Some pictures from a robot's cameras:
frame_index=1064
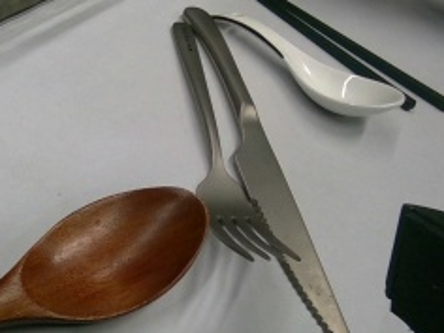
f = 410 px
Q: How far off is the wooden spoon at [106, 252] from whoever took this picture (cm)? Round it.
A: 13 centimetres
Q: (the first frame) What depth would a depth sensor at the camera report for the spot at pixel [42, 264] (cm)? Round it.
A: 12 centimetres
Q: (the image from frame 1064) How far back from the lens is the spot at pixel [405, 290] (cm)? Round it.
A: 9 centimetres
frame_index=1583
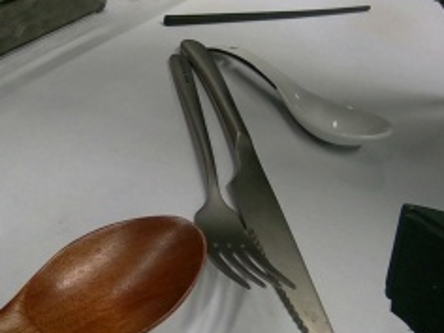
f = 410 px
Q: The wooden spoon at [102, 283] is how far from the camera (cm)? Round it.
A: 13 centimetres
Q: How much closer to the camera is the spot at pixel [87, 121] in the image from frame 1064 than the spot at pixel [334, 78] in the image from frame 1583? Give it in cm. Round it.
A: 13 centimetres
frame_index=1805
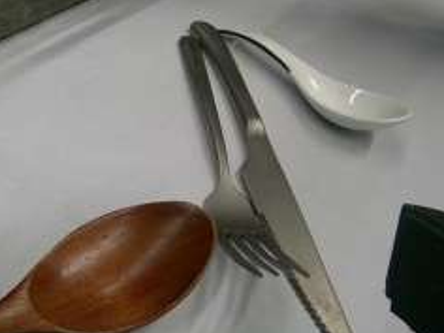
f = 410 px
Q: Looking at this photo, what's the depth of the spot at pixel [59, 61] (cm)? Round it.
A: 22 centimetres
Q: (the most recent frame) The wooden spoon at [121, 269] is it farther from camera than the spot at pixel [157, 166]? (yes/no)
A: no
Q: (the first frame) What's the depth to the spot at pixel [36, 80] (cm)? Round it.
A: 20 centimetres
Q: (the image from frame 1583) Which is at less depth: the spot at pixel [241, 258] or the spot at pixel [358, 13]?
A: the spot at pixel [241, 258]
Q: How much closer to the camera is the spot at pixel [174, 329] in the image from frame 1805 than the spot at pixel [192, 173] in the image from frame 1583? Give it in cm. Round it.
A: 7 centimetres
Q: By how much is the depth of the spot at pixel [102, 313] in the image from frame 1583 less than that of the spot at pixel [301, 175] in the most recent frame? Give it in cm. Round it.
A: 8 centimetres
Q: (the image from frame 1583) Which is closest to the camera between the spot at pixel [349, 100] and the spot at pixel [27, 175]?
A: the spot at pixel [27, 175]
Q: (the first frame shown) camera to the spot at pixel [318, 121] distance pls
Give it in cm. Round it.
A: 24 centimetres
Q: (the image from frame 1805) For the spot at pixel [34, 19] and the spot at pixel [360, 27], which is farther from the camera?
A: the spot at pixel [360, 27]
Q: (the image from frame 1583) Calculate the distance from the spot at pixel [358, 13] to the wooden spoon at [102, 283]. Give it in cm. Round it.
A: 39 centimetres
